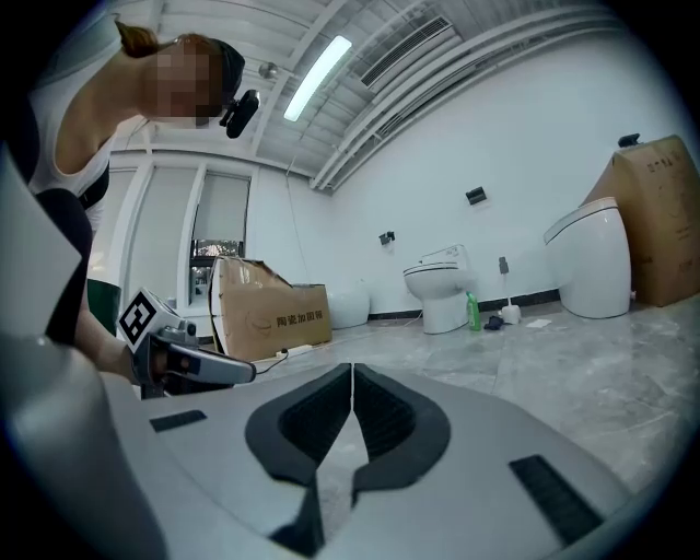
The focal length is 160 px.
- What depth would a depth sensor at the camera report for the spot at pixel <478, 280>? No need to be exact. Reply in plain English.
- The range from the camera to the spot at pixel <478, 280> is 4 ft.
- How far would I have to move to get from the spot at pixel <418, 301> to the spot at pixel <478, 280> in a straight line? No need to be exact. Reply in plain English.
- The estimated distance from the spot at pixel <478, 280> to the spot at pixel <418, 301> is 2 ft.
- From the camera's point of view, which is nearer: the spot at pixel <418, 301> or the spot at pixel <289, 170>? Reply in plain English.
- Comparing the spot at pixel <418, 301> and the spot at pixel <289, 170>, the smaller distance from the camera belongs to the spot at pixel <418, 301>.
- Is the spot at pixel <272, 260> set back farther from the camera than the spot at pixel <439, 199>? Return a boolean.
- true
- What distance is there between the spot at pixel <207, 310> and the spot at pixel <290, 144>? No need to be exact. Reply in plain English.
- As the crow flies, the spot at pixel <207, 310> to the spot at pixel <290, 144> is 9 ft.
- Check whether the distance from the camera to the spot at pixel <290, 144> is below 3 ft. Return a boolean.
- false
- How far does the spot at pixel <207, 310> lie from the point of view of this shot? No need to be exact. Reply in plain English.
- The photo places the spot at pixel <207, 310> at a depth of 5 ft.
